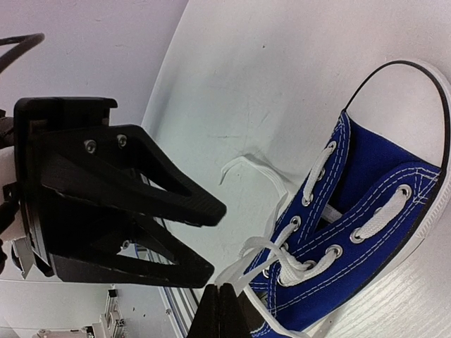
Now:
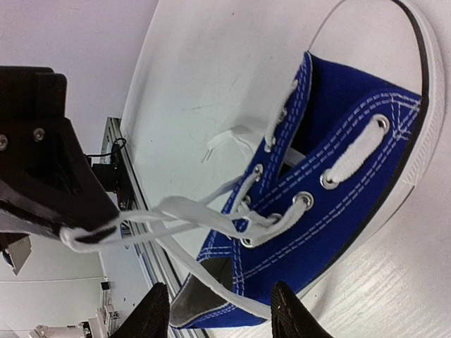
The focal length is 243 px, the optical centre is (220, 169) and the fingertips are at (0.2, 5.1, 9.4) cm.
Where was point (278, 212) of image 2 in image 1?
[313, 259]
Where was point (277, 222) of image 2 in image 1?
[311, 268]
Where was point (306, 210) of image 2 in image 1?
[336, 258]
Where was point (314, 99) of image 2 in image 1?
[349, 162]
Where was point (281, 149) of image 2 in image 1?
[319, 207]
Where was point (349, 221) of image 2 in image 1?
[369, 267]
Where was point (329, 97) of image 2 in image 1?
[363, 163]
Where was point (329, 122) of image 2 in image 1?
[362, 188]
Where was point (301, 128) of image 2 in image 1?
[336, 188]
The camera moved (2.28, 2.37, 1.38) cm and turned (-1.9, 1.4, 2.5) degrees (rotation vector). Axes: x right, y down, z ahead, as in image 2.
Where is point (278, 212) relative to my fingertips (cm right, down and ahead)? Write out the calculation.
Match in image 1: (313, 259)
Lens distortion: too large to triangulate
Estimated depth ≈ 11.1 cm
Right of the camera = (x − centre x) × depth ÷ focal length = (278 − 220) × 11.1 ÷ 243 = 2.6 cm
Down from the camera = (y − centre y) × depth ÷ focal length = (212 − 169) × 11.1 ÷ 243 = 2.0 cm
Offset = (right, down, depth) − fingertips = (2.6, 2.0, 11.1) − (0.2, 5.1, 9.4) = (2.4, -3.1, 1.7) cm
Is that point where the fingertips would close? no
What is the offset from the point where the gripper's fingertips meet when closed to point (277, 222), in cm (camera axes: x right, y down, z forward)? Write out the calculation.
Match in image 1: (311, 268)
Lens distortion: too large to triangulate
Estimated depth ≈ 11.0 cm
Right of the camera ≈ 2.7 cm
Down from the camera ≈ 2.5 cm
Offset = (right, down, depth) − fingertips = (2.7, 2.5, 11.0) − (0.2, 5.1, 9.4) = (2.5, -2.6, 1.6) cm
Is that point where the fingertips would close? no
